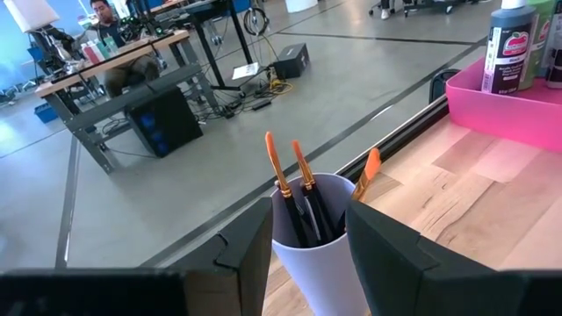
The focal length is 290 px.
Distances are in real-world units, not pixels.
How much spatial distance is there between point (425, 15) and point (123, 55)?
349.3 cm

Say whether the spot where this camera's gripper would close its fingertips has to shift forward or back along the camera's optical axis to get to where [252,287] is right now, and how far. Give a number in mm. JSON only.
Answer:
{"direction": "back", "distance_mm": 38}

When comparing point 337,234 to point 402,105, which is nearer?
point 337,234

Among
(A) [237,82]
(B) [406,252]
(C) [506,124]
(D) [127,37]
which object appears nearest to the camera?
(B) [406,252]

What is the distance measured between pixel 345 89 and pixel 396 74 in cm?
46.6

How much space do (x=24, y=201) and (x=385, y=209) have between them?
10.853 feet

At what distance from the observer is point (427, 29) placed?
10.430 ft

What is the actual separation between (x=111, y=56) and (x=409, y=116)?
2361 millimetres

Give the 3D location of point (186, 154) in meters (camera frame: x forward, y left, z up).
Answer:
(2.408, 0.821, 0.048)

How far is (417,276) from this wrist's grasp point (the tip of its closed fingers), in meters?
0.05

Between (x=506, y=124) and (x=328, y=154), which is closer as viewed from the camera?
(x=506, y=124)

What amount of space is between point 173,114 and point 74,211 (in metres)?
1.07

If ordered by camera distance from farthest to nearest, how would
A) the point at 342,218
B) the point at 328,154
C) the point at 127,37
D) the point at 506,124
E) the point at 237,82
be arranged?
the point at 237,82
the point at 127,37
the point at 328,154
the point at 506,124
the point at 342,218

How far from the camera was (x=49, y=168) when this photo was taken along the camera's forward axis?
117.96 inches

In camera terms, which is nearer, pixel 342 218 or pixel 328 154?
pixel 342 218

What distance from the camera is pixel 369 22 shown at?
3995mm

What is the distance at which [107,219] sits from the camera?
6.496ft

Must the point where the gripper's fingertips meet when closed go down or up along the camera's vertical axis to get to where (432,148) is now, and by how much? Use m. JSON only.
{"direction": "up", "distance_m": 0.036}

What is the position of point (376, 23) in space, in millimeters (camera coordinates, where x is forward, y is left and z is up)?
(3868, -1269, 1880)

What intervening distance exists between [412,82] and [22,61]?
4619 millimetres

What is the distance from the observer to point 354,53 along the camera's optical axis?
318.3cm

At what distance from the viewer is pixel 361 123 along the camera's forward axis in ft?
6.76

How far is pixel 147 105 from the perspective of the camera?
225.5 cm

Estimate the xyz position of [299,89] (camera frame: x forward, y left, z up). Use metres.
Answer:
(2.848, -0.164, 0.716)

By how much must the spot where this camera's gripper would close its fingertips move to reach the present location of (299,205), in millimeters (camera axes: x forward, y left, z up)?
(133, -3, -19)

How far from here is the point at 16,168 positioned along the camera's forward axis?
322.5cm

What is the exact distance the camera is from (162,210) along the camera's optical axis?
190.2cm
